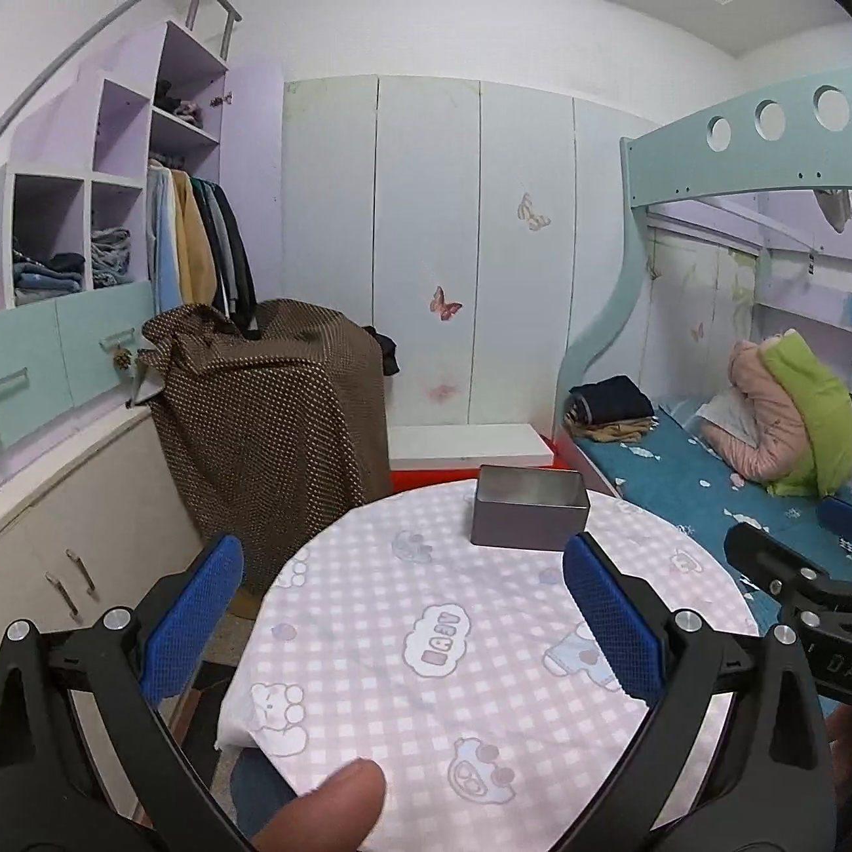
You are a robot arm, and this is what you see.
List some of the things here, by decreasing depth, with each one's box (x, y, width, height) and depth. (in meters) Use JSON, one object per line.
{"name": "black folded clothing", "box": [364, 326, 36, 51], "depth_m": 1.435}
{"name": "black folded clothing", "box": [571, 375, 82, 51], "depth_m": 1.379}
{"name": "tan folded clothing", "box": [564, 415, 90, 27], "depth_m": 1.346}
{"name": "hanging jacket", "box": [213, 185, 44, 148], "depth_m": 1.290}
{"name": "hanging jacket", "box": [172, 171, 45, 134], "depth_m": 1.001}
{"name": "hanging jacket", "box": [146, 165, 37, 148], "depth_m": 0.887}
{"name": "brown pine cone", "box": [113, 347, 19, 25], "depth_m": 0.775}
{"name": "gray rectangular box", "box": [470, 465, 120, 87], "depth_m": 0.449}

